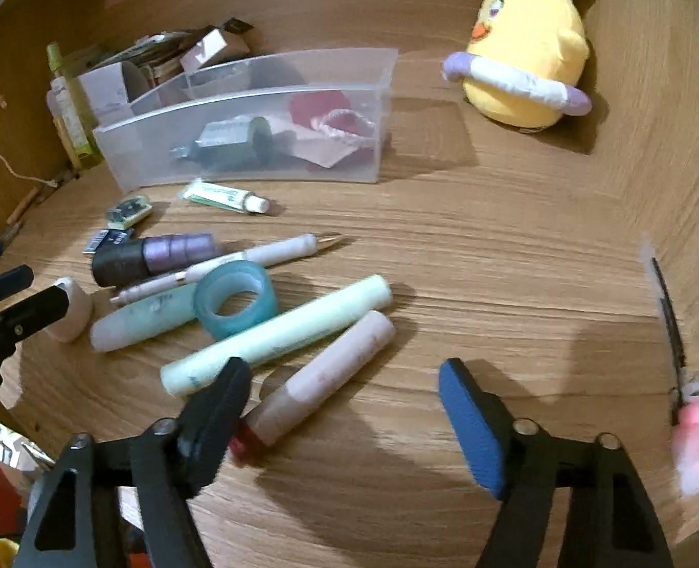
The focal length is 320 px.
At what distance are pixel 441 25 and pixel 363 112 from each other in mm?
283

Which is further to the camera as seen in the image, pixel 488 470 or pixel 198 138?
pixel 198 138

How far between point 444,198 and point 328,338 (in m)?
0.126

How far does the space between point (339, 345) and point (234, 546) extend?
93mm

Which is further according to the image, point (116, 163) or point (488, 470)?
point (116, 163)

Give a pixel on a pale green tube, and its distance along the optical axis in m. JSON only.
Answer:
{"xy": [288, 338], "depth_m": 0.127}

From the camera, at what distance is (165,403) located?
0.120 m

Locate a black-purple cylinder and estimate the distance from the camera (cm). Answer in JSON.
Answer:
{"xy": [155, 256], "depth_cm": 15.6}

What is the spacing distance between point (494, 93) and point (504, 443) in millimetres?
287

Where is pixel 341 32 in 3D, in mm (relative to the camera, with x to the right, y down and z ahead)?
(-8, -336, 325)

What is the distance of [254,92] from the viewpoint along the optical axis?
168mm

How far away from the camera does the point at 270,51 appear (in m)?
0.354

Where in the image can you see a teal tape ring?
[237,297]

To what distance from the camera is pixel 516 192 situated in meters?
0.203

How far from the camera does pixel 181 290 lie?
0.486ft

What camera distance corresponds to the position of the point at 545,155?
0.242 meters

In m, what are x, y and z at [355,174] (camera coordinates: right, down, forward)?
(0.004, -0.077, 0.211)

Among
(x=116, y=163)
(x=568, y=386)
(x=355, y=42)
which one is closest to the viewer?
(x=568, y=386)

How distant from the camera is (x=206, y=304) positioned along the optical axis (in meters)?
0.140

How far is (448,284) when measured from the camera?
6.10 inches

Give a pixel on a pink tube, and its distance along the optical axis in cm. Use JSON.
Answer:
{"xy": [334, 374], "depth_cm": 11.5}
